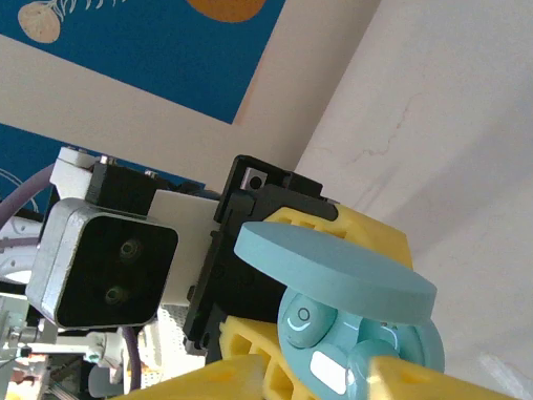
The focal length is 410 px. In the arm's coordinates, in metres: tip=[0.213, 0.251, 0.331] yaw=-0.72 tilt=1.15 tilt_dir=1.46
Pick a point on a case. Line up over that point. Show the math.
Case: at (339, 378)
Going straight down, the gripper lands: right of the picture
Gap right in the picture ≈ -0.015 m
Gap up in the picture ≈ 0.000 m
Picture right, in the arm's axes = (cos(yaw), sin(yaw)) = (cos(-0.72), sin(-0.72)) = (0.752, -0.659)
Picture up, in the arm's axes = (-sin(yaw), cos(yaw)) = (0.659, 0.752)
Move = gap right × picture right + gap up × picture up = -0.015 × (0.752, -0.659) + 0.000 × (0.659, 0.752) = (-0.011, 0.010) m
Goal = tip + move = (0.213, 0.251) + (-0.011, 0.010) = (0.202, 0.261) m
Length of the move = √((-0.011)² + 0.010²) = 0.015 m
Lined up already (within 0.02 m)? 0.015 < 0.02, so yes
